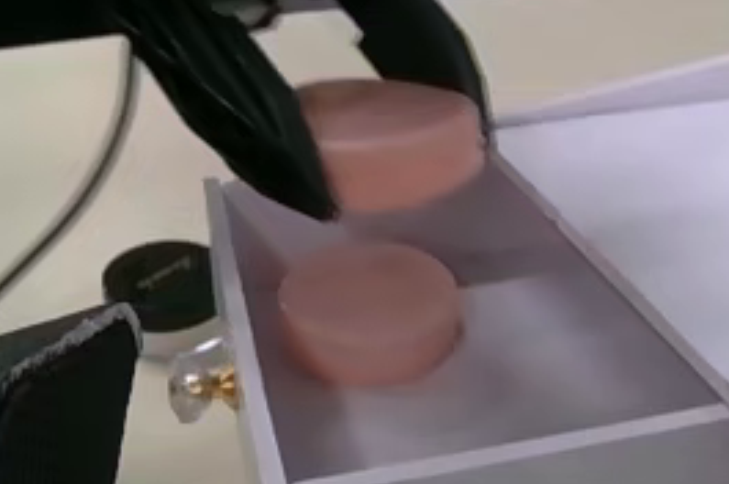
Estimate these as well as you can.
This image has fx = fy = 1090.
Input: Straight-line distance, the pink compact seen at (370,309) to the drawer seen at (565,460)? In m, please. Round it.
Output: 0.09 m
